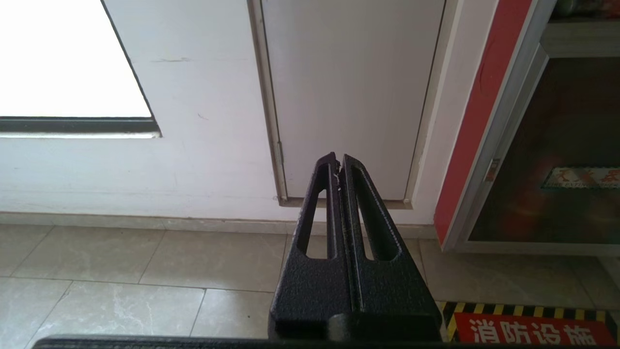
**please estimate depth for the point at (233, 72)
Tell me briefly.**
Maybe 99.6 cm.

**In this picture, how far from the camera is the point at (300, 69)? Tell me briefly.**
The depth is 100.3 cm.

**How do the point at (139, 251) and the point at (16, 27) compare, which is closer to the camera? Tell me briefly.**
Pretty sure it's the point at (16, 27).

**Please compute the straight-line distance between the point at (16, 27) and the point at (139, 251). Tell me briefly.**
roughly 93.9 cm

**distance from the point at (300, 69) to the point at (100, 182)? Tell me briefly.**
About 103.1 cm.

